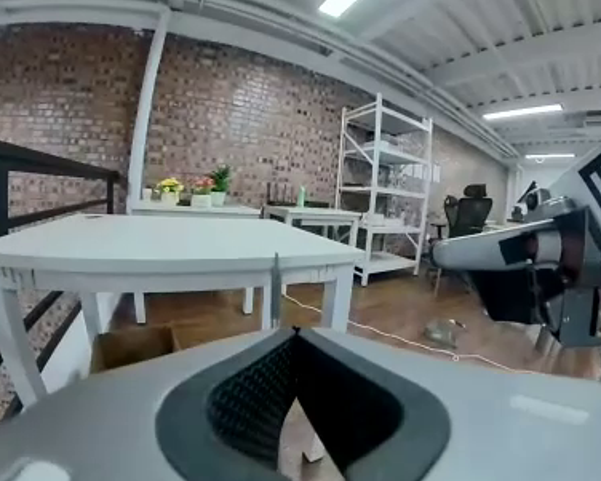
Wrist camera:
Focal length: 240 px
What's the z-distance of the white counter at (162, 253) from the camera? A rough figure will do.
0.4 m

From the camera, how far is pixel (496, 144)? A rough figure will do.
4.2 m

Pixel (390, 77) is how far from the white counter at (162, 253)? A rough figure will do.
3.3 m

Now find how far pixel (417, 58) is from pixel (486, 143). A rough figure will do.
3.1 m

Looking at this photo, what's the depth of pixel (222, 301)? A rough figure will do.
1.8 m

Which sits further from the lens, pixel (202, 339) or pixel (417, 58)?
pixel (417, 58)

How distant is pixel (496, 144) from pixel (432, 310)? A rough figure will do.
4.7 m

